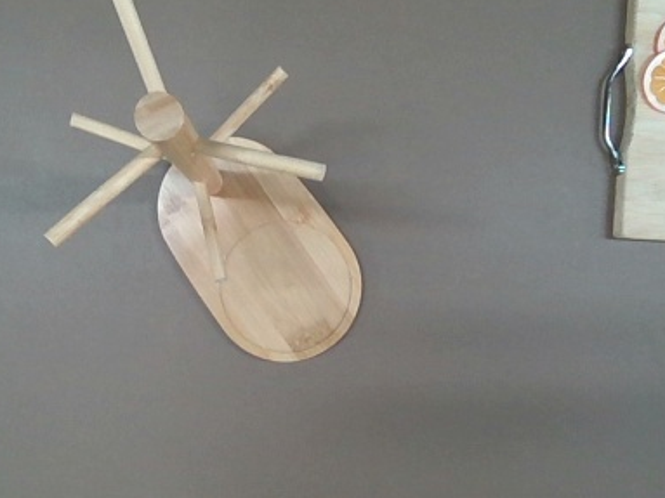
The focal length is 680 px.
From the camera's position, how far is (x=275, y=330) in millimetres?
609

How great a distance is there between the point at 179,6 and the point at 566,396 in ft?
1.675

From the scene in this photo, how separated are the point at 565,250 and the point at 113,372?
436 millimetres

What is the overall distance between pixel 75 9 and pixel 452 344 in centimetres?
46.0

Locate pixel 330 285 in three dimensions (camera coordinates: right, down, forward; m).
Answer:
(-0.002, 0.034, 0.615)

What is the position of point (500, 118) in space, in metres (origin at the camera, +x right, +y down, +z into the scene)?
(0.155, -0.119, 0.642)

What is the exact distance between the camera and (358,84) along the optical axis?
63.0cm

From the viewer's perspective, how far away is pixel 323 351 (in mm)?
613

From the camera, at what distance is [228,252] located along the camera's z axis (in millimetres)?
607

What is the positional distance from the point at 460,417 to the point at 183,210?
32.2cm

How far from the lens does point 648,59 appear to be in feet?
2.089

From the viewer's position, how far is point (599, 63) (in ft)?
2.139

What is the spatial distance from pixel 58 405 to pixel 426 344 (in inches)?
13.63

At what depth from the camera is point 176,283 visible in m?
0.610

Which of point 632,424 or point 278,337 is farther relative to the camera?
point 632,424

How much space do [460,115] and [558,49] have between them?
11.0 cm

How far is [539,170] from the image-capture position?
0.645 metres

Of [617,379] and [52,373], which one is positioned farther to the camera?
[617,379]

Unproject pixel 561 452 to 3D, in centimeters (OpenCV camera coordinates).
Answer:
(21.9, 19.5, 64.4)

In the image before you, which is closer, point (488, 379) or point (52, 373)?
point (52, 373)

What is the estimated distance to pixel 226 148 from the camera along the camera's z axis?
1.338ft
